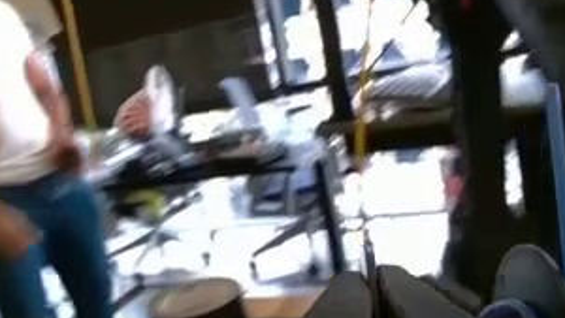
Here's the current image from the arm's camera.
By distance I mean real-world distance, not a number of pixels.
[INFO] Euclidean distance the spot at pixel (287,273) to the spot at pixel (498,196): 2.8 meters
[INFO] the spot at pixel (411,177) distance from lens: 3.5 meters
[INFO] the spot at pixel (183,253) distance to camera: 3.6 meters
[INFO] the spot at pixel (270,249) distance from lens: 3.4 meters
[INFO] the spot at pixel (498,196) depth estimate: 0.6 meters
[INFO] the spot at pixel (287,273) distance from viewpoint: 3.2 meters
